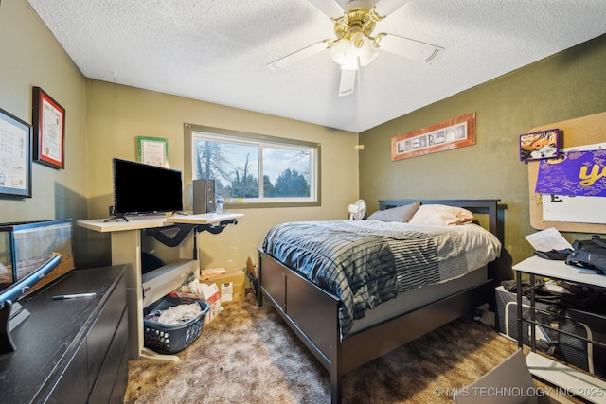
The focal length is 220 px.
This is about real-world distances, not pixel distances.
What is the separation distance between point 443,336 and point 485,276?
793 millimetres

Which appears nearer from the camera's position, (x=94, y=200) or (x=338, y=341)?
(x=338, y=341)

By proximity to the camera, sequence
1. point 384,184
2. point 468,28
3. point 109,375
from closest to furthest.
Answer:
point 109,375 < point 468,28 < point 384,184

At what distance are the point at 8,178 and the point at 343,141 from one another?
3.58 m

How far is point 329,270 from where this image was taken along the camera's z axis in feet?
4.13

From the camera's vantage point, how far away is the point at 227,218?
181cm

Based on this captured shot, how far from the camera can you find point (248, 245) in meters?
2.93

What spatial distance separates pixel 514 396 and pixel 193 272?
2.51 m

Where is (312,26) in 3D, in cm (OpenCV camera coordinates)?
(7, -125, 154)

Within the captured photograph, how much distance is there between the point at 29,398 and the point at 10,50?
179 centimetres

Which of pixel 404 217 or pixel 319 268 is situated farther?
pixel 404 217

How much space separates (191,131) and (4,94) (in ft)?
4.88

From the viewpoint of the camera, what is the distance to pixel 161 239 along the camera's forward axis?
6.23 feet

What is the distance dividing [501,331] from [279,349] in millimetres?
1904

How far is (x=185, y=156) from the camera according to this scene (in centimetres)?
255

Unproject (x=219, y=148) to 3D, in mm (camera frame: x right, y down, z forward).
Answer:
(-1109, -714, 2875)

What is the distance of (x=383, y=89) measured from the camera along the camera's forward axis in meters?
2.44

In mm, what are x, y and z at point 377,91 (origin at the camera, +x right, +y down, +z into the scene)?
(848, -1263, 2477)

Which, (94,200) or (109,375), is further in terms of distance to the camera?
(94,200)

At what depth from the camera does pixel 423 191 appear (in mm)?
2965

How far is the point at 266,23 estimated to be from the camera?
4.99ft

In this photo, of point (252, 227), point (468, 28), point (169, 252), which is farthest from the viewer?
point (252, 227)

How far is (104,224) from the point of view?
1.44 metres
